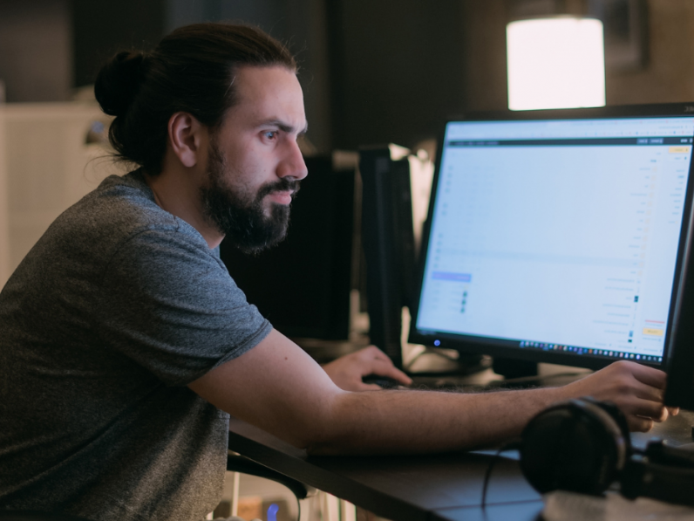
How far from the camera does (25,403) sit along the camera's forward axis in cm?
96

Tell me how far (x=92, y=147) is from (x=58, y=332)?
2.31 m

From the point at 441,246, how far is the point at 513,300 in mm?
159

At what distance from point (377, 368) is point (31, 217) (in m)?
3.40

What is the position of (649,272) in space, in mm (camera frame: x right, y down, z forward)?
(425, 17, 1056)

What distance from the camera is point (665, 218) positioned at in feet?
3.45

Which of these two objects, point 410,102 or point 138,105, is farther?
point 410,102

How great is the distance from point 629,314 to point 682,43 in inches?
106

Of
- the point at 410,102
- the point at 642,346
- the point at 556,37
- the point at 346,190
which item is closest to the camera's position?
the point at 642,346

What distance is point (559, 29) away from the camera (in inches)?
103

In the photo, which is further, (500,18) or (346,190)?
(500,18)

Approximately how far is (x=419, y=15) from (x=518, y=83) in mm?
1110

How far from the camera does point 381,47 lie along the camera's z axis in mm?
3649

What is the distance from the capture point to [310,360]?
91 cm

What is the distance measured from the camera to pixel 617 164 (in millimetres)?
1099

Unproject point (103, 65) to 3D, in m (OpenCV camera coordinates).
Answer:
(-0.42, -0.34, 1.25)

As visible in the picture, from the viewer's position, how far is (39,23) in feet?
15.0

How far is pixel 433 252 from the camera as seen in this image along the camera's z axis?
126cm

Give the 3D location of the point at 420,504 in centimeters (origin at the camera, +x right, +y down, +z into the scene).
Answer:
(7, 24, 71)

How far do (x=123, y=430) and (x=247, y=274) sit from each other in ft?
2.73

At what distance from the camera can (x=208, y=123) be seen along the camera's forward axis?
3.73 ft

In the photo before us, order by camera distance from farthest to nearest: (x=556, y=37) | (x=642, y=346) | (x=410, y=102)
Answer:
1. (x=410, y=102)
2. (x=556, y=37)
3. (x=642, y=346)
